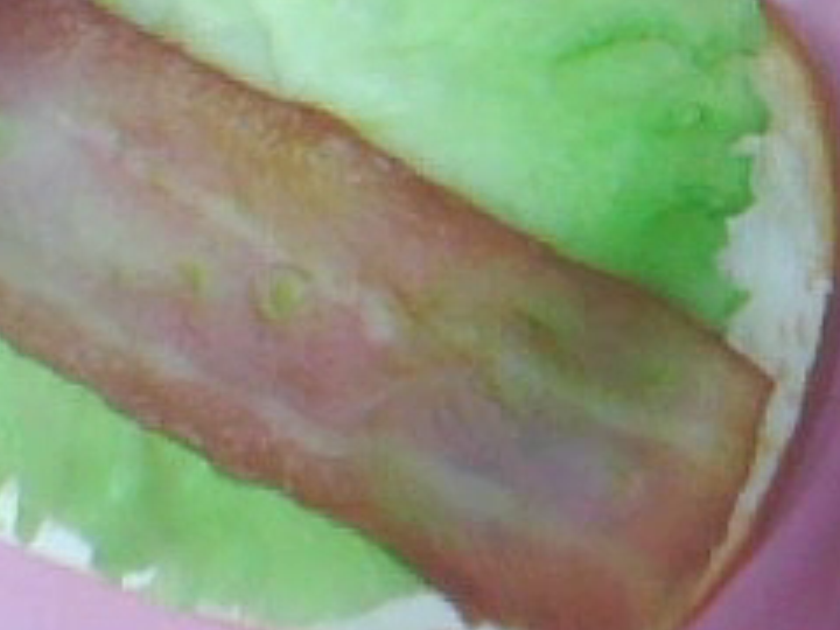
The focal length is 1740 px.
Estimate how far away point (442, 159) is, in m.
0.214
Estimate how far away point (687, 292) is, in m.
0.211
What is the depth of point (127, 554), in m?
0.222
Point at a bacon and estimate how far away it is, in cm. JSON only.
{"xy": [173, 232], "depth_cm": 21.6}
